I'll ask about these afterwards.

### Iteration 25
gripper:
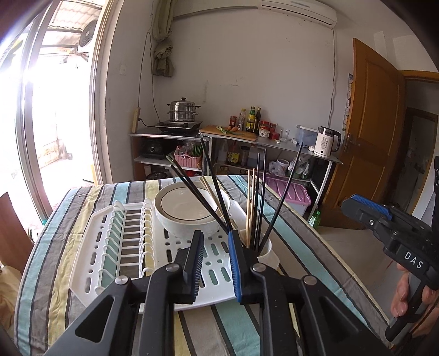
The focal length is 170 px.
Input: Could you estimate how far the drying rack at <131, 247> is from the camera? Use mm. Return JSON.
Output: {"answer_mm": 296}

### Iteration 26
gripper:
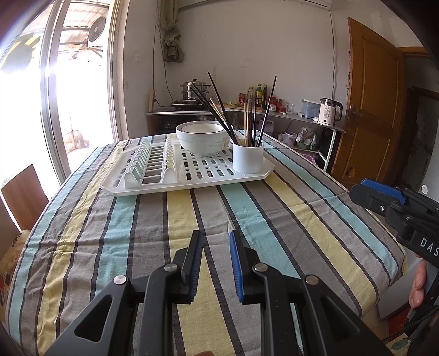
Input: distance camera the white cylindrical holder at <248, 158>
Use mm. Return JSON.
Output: {"answer_mm": 340}
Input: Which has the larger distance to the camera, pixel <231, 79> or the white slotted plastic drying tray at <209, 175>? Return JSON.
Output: {"answer": "pixel <231, 79>"}
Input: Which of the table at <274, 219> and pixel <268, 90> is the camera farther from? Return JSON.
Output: {"answer": "pixel <268, 90>"}
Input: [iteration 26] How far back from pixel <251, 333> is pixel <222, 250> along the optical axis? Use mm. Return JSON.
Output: {"answer_mm": 90}
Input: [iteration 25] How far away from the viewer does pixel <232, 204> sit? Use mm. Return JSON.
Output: {"answer_mm": 460}
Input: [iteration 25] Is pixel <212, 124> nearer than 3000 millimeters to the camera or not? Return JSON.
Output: {"answer": true}
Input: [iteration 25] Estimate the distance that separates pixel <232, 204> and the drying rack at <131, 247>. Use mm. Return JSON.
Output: {"answer_mm": 280}
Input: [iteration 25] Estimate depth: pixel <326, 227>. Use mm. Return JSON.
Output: {"answer_mm": 1522}
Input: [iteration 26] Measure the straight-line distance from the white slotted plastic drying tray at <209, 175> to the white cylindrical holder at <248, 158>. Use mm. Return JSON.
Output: {"answer_mm": 90}
